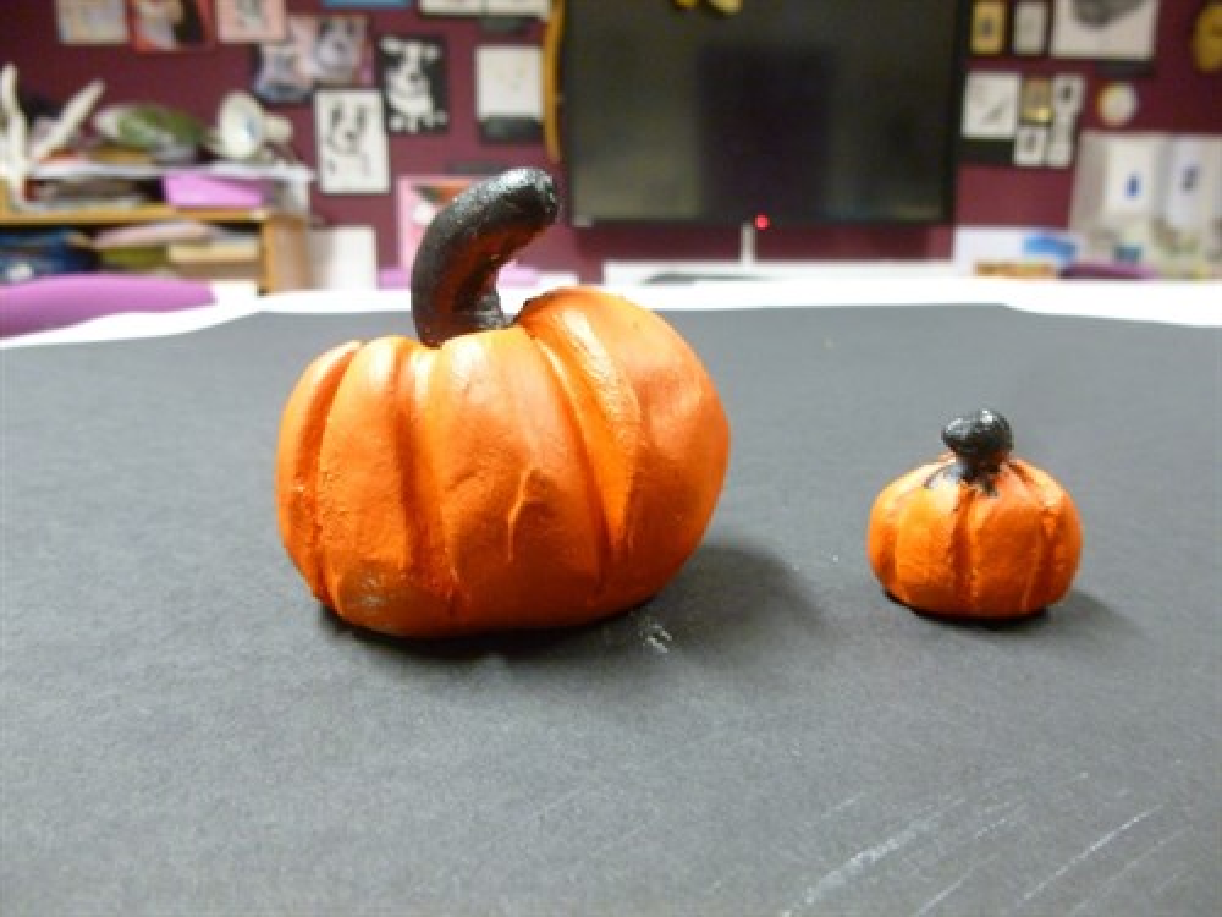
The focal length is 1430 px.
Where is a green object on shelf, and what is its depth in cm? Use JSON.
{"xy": [152, 130], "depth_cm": 361.3}
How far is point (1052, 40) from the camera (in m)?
4.33
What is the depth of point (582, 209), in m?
4.09
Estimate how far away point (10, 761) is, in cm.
124.5
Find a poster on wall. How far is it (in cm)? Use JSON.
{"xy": [314, 59], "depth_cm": 411.6}
